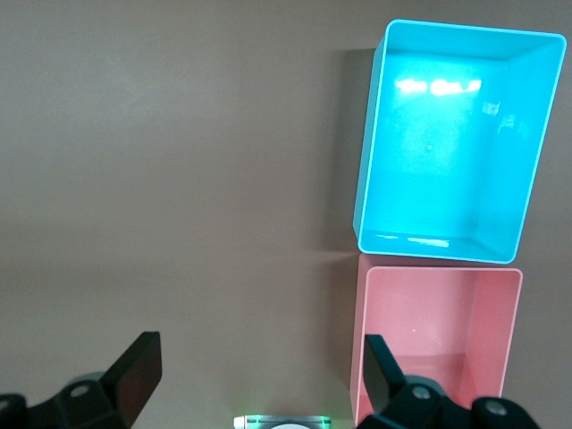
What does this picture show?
A robot gripper's two black fingers reach in over a plain grey surface, with an empty bright blue bin and an empty pink bin on the right.
How far is the spot at (419,174) from the spot at (130,304) (centimeters)?
55.2
Tell me the distance between the camera and the blue bin at (366,179). In centimeters, please.
46.8
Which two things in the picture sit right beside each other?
The blue bin is right next to the pink bin.
Give me the range from the camera to the spot at (419,174). In centimeters, please.
56.9
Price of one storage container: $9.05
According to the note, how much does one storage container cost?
$9.05
what depth is the spot at (130,304) at
In centimeters, please.
61.8
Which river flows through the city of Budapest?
The Danube
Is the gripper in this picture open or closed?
The gripper is open.
